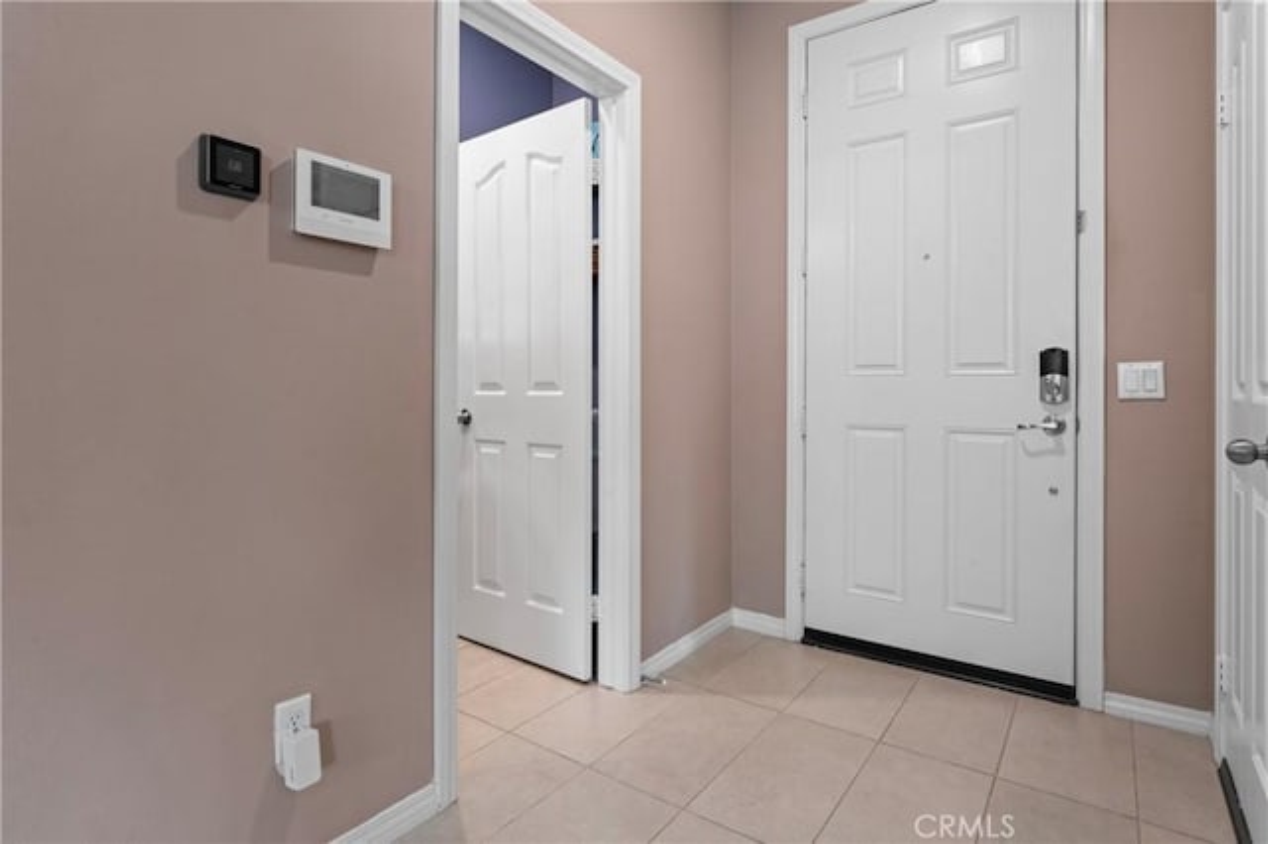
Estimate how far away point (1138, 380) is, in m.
2.002
